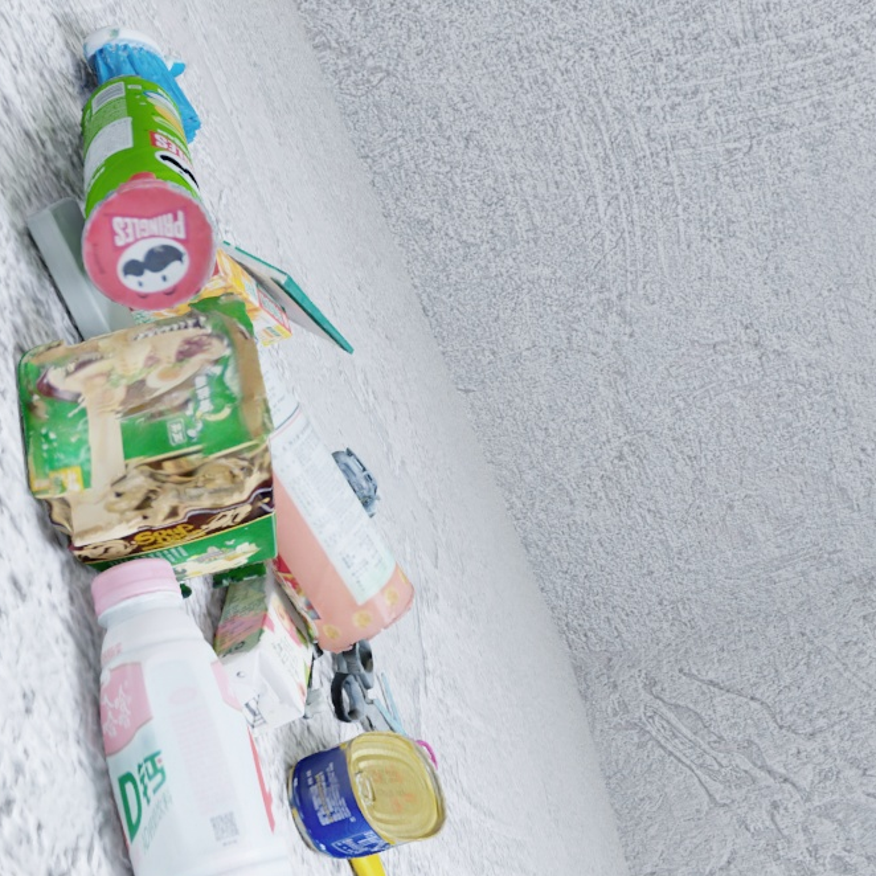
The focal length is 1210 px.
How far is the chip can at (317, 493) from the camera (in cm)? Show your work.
Opposite edges: (262, 356), (412, 600)
Physical size across the line of sight ≈ 16.9 cm
Size in the image = sqrt((412 - 262)^2 + (600 - 356)^2) = 286 px
Distance = focal length * physical size / size in the image = 1210 * 16.9 / 286 = 71.5 cm
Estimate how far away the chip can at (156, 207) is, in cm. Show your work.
Opposite edges: (147, 79), (147, 310)
Physical size across the line of sight ≈ 13.9 cm
Size in the image = 310 - 79 = 231 px
Distance = focal length * physical size / size in the image = 1210 * 13.9 / 231 = 72.8 cm
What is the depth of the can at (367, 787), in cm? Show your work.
Opposite edges: (289, 796), (444, 796)
Physical size across the line of sight ≈ 10.2 cm
Size in the image = 444 - 289 = 155 px
Distance = focal length * physical size / size in the image = 1210 * 10.2 / 155 = 79.6 cm
